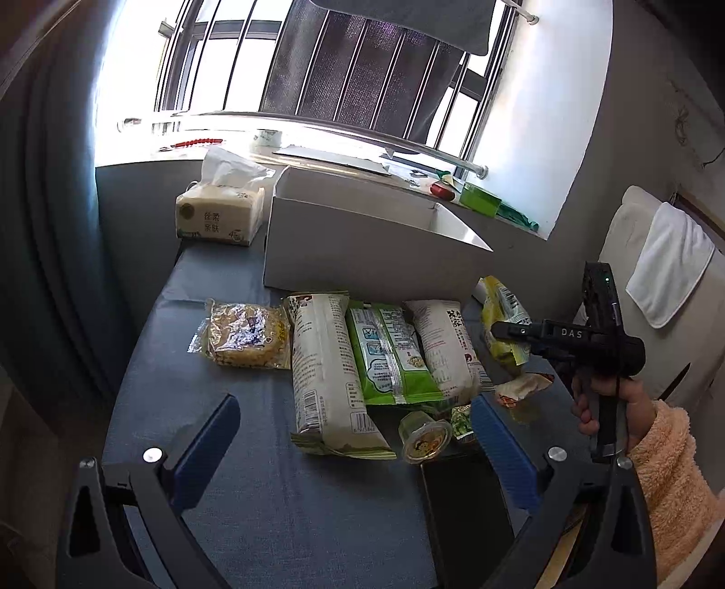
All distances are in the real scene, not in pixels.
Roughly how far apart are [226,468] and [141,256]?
1.744 ft

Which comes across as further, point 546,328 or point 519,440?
point 546,328

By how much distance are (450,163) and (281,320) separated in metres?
0.987

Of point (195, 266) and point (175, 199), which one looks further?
point (175, 199)

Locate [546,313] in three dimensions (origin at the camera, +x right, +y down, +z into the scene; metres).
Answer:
(0.714, 0.000, 0.876)

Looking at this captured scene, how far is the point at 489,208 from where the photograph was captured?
569 millimetres

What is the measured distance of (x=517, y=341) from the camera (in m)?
0.255

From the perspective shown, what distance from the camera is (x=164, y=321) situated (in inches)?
9.87

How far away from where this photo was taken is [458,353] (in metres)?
0.272

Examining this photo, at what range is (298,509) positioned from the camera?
0.515ft

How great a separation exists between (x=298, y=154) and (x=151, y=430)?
61.1 centimetres

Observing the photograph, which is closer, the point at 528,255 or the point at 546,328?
the point at 546,328

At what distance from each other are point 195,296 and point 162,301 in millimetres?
43

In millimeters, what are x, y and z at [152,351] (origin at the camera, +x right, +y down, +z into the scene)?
(-200, 37, 218)

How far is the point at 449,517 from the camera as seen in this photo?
16.2cm

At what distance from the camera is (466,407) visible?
0.748 feet

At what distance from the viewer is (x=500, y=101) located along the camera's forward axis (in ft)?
2.547
